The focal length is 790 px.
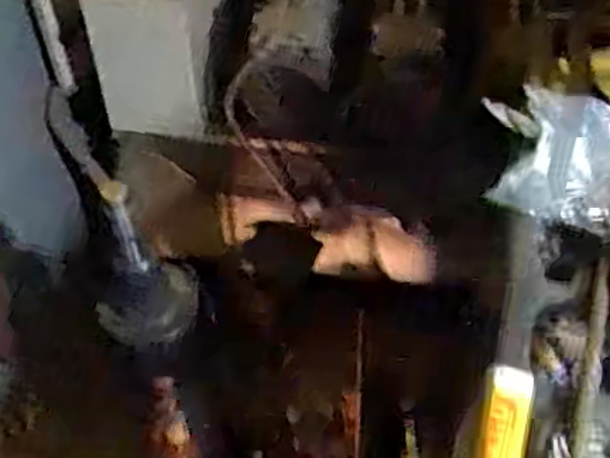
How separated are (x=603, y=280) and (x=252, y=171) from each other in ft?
2.553

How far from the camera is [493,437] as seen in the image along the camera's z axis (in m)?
0.525

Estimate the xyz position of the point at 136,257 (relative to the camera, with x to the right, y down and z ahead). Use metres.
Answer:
(-0.176, 0.030, 0.836)

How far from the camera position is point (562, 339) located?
2.004 feet

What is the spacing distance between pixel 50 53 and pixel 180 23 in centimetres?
23.4

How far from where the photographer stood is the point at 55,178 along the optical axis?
135.5 cm

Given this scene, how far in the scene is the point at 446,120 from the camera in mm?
1271

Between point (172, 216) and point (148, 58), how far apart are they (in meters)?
0.277

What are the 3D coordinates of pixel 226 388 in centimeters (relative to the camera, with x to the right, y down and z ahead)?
(-13.2, 26.8, 134.3)

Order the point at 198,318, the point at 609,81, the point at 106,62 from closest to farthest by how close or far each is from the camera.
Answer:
the point at 609,81 → the point at 106,62 → the point at 198,318

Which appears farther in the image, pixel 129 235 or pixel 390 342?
pixel 390 342

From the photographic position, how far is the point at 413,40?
4.015ft

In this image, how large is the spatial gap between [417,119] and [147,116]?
0.437 meters

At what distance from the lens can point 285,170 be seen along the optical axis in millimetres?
1315

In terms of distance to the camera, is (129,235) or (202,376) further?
(202,376)

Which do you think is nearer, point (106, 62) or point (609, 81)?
point (609, 81)

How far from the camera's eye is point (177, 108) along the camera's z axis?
4.182 feet

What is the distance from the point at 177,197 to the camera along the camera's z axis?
134.8 centimetres

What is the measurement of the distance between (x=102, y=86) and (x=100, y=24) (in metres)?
0.111

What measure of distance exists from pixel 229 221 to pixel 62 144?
0.302 meters

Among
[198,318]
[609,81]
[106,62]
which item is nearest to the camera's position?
[609,81]

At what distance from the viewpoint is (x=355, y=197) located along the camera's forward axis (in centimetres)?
135.3

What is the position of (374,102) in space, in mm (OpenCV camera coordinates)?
(114, -206, 1282)
